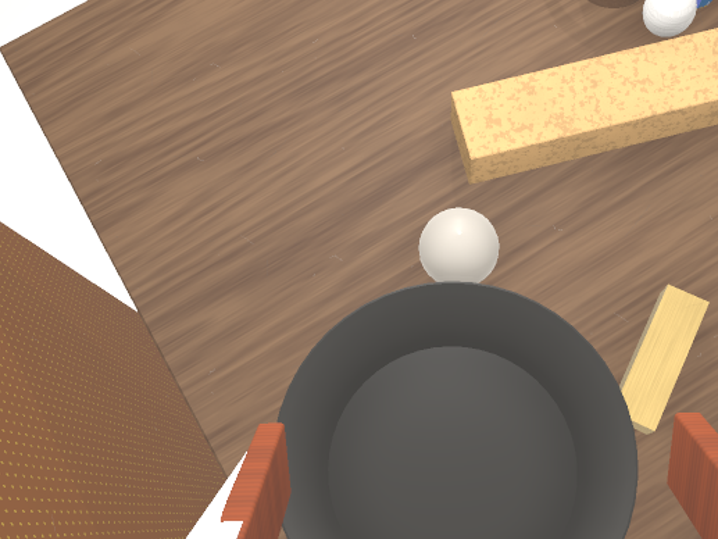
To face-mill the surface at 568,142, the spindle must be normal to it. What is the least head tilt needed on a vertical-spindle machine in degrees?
89 degrees
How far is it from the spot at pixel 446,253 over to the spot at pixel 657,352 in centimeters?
16 cm
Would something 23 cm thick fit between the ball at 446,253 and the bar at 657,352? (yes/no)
no
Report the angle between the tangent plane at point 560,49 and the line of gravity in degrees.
90 degrees
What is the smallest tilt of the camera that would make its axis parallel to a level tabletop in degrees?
69 degrees
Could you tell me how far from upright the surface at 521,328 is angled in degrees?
7 degrees
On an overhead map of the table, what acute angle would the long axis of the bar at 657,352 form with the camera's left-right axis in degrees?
62 degrees
